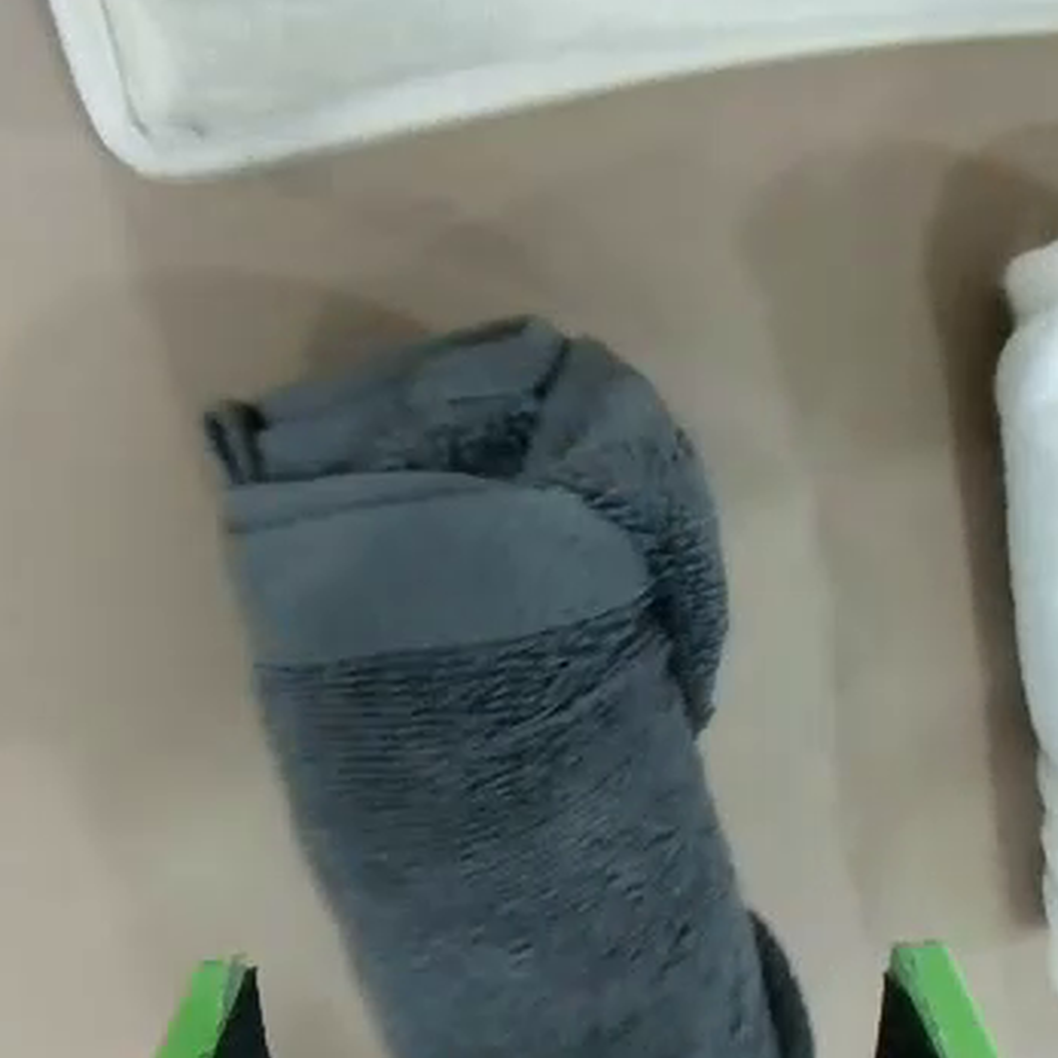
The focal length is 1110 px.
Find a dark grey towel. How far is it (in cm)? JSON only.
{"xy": [474, 519], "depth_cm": 14.4}
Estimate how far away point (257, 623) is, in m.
0.17
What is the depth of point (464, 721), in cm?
15.5
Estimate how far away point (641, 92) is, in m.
0.21
